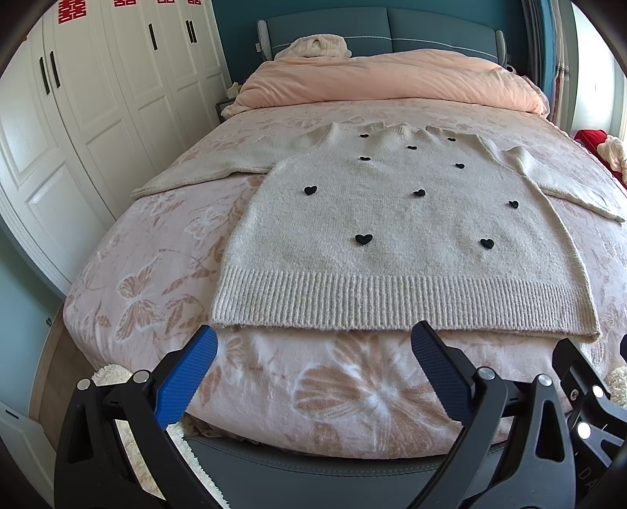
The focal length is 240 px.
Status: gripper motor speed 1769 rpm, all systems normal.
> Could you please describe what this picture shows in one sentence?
A cream sweater with small dark hearts is spread out on a bed with pink floral bedding, with black robotic gripper parts in the foreground and white wardrobes on the left.
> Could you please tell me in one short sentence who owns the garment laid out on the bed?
I'm afraid I can't tell who owns it from the photo.
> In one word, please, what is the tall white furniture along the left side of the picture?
Wardrobe
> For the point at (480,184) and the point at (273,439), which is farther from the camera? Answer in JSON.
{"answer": "point at (480,184)"}
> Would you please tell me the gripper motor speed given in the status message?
1769 rpm
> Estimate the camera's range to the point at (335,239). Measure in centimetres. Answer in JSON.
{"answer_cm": 27.6}
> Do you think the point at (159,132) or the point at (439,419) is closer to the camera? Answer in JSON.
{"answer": "point at (439,419)"}
